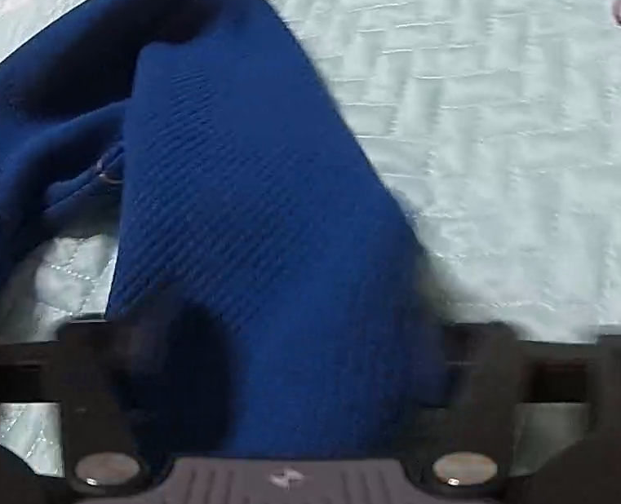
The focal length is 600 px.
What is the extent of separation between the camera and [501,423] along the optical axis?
0.230 feet

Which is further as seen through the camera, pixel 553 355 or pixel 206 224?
pixel 206 224

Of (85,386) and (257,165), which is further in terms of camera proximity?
(257,165)

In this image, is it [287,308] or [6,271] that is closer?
[287,308]

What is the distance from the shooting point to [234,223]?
146mm

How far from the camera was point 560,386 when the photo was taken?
0.088 meters

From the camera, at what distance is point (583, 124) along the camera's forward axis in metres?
0.199

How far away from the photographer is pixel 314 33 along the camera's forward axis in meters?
0.289

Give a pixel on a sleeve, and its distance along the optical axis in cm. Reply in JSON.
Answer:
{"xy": [256, 204], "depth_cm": 14.9}

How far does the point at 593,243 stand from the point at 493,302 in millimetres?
37

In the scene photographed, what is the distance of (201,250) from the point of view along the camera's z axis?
140 mm

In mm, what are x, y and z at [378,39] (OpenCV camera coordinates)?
(32, -98, 269)

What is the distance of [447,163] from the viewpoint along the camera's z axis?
0.211 metres

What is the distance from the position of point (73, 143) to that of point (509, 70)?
0.573ft

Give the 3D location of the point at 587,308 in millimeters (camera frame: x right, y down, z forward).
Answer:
(79, 19, 162)

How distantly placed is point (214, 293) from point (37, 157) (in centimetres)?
12.3

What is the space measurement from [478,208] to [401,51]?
0.097 metres

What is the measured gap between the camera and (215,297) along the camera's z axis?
0.446 ft
